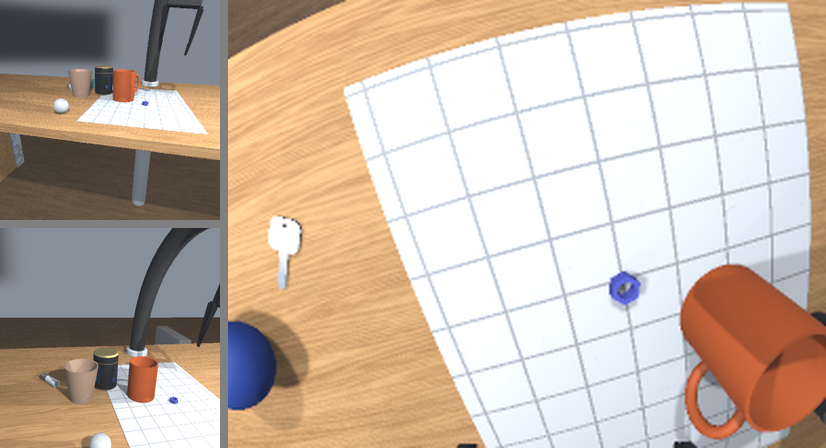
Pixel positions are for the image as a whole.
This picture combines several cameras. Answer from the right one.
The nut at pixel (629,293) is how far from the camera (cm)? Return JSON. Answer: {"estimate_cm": 28.6}
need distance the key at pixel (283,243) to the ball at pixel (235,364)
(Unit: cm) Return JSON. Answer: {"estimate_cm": 9.1}
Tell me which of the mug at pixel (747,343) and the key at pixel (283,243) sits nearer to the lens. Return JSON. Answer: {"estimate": "mug"}
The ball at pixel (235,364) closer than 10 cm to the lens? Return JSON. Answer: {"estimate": false}
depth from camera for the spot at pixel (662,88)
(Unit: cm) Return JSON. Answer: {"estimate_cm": 25.3}
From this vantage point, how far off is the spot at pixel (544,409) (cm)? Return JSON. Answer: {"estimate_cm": 31.5}
